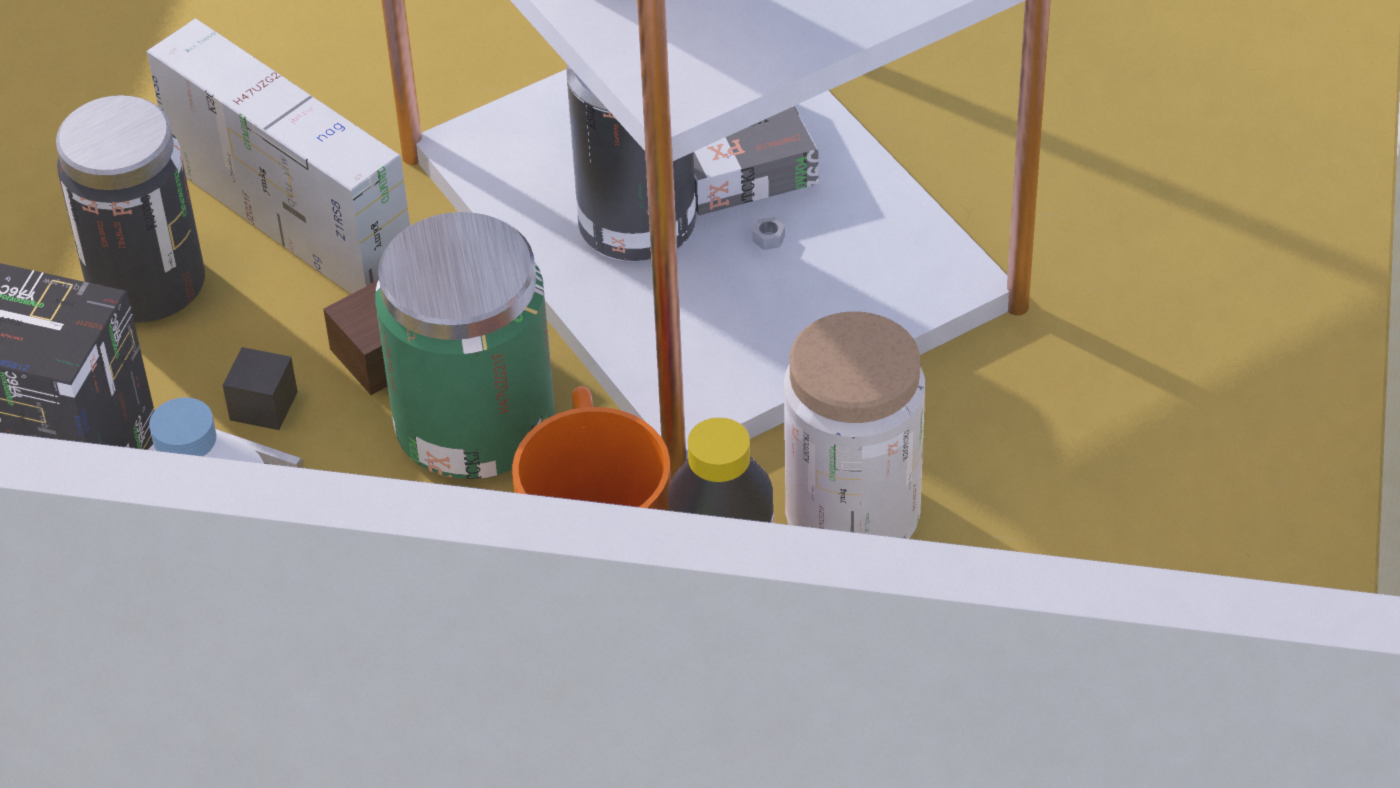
Q1. distance from the box @ (280, 155) to the nut @ (768, 227)?
A1. Roughly 27 centimeters

Q2. How far is the spot at pixel (779, 213) to the jar @ (130, 204)?
A2. Roughly 36 centimeters

Q3. Give me the range from the camera to the nut @ (768, 227).
A3. Roughly 180 centimeters

Q4. At what distance from the camera does the box @ (280, 155) appear?
A4. Roughly 176 centimeters

Q5. What's the range from the camera to the spot at pixel (779, 213)?
A5. Roughly 181 centimeters

